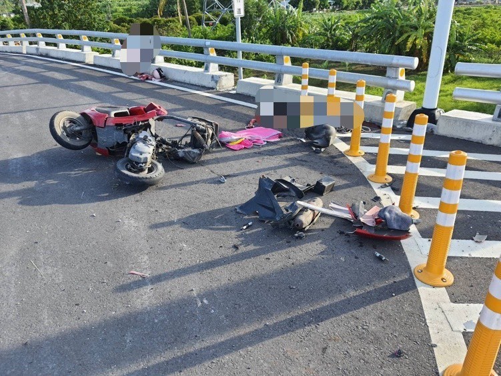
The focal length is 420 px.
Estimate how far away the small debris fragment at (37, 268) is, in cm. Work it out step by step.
Edges: (30, 259), (45, 278)
Actual span ≈ 24.9 cm
Span in pixels = √((45 - 30)² + (278 - 259)²) = 24 px
Depth = focal length · actual span / span in pixels = 420 · 24.9 / 24 = 435.8 cm
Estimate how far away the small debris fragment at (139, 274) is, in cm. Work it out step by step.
Edges: (128, 271), (148, 276)
Actual span ≈ 19.6 cm
Span in pixels = √((148 - 128)² + (276 - 271)²) = 21 px
Depth = focal length · actual span / span in pixels = 420 · 19.6 / 21 = 392.0 cm
